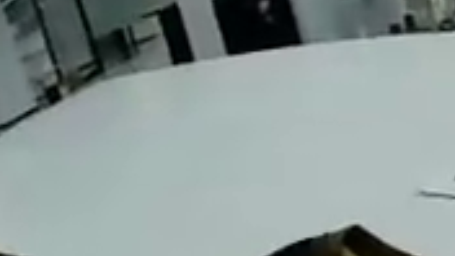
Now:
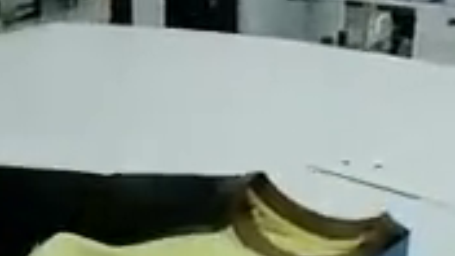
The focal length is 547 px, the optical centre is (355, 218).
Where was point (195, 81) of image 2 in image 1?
[264, 112]
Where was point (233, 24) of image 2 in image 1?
[295, 35]
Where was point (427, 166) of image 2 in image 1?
out of view
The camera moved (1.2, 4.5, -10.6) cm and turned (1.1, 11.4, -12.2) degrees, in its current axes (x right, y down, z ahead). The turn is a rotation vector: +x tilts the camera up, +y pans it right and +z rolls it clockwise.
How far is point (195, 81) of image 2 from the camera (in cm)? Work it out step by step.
Same point in image 1: (264, 112)
Lens distortion: too large to triangulate
Depth ≈ 89.6 cm
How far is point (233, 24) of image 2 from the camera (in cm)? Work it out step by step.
Same point in image 1: (295, 35)
Lens distortion: too large to triangulate
Depth ≈ 263.8 cm
